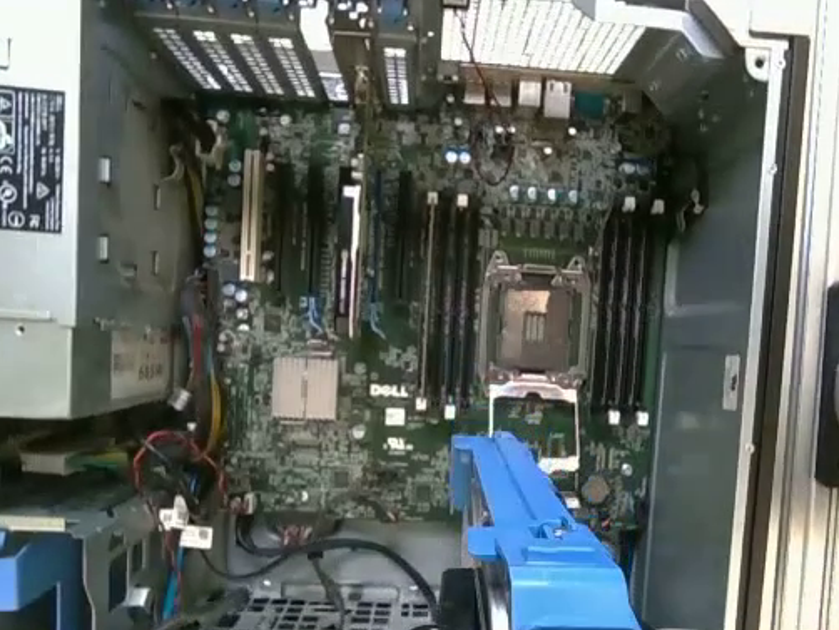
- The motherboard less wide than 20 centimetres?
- No.
